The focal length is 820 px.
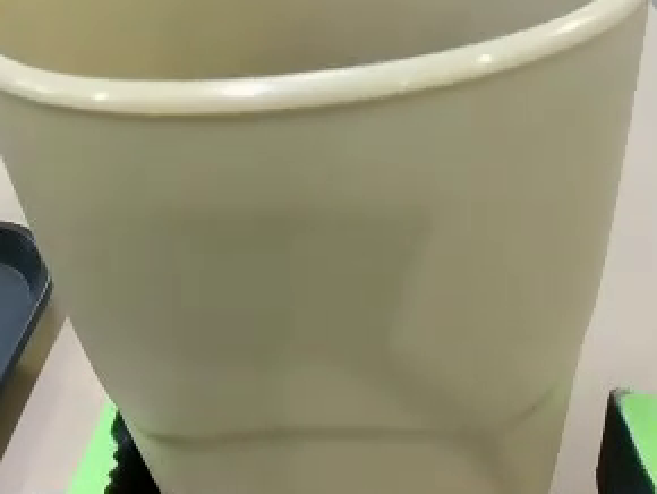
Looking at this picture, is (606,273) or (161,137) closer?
(161,137)

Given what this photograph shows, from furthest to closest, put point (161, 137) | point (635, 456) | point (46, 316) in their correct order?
point (46, 316) → point (635, 456) → point (161, 137)

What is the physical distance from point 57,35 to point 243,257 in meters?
0.053

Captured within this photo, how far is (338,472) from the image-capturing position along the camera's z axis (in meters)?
0.089

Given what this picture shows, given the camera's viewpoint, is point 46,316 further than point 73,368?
Yes

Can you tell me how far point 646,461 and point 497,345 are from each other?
4.8 cm

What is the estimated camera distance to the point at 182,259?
0.071 meters

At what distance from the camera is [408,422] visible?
3.31 inches

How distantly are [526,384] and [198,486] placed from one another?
42 millimetres

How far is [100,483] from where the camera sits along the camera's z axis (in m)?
0.113

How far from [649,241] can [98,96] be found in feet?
0.868

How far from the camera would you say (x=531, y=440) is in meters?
0.098

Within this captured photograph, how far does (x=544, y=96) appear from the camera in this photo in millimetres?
65

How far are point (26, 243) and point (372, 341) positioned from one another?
29.3 cm

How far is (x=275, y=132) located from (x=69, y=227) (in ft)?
0.084

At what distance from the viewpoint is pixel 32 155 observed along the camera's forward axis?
72 mm

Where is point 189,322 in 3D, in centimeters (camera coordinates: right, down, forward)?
(-1.3, 0.7, 7.6)

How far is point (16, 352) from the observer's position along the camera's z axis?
282 mm

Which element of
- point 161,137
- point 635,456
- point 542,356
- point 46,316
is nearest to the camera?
point 161,137

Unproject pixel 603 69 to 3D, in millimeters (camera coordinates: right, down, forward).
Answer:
(24, -16, 69)

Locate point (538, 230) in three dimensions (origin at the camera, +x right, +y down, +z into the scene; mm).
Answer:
(19, -1, 75)

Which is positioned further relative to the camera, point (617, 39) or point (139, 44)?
point (139, 44)

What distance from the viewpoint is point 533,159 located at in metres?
0.069
